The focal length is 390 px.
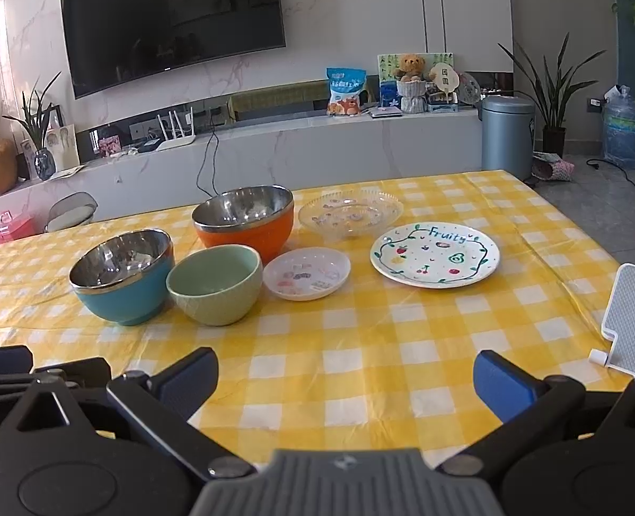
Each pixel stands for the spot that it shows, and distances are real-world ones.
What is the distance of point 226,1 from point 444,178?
5.119 ft

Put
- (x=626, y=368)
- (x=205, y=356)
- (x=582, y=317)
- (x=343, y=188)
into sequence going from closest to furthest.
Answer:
(x=205, y=356) < (x=626, y=368) < (x=582, y=317) < (x=343, y=188)

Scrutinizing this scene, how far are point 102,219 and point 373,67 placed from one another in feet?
5.309

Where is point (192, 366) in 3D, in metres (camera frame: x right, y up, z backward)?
(-0.038, -0.032, -0.113)

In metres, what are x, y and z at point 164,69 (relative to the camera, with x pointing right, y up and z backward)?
(-0.787, 0.940, -1.736)

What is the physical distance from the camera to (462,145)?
5.688 ft

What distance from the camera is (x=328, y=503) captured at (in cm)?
4.8

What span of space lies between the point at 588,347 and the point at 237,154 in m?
1.713

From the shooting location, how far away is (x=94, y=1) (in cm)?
150.6

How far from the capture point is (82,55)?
1651 millimetres

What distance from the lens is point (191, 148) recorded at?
1.760 metres

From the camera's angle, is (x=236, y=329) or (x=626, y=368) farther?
(x=236, y=329)

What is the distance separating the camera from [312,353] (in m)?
0.335

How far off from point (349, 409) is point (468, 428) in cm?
8.7

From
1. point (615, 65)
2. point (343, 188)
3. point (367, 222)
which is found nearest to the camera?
point (367, 222)

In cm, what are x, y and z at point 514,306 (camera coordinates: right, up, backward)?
(18.6, -4.6, -34.3)

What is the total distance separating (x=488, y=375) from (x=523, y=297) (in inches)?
11.00

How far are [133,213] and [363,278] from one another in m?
1.810

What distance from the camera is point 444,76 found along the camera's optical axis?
1.741 m

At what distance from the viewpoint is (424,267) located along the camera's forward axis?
41.9 centimetres

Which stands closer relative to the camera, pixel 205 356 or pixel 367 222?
pixel 205 356

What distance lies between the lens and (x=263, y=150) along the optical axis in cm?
177.3
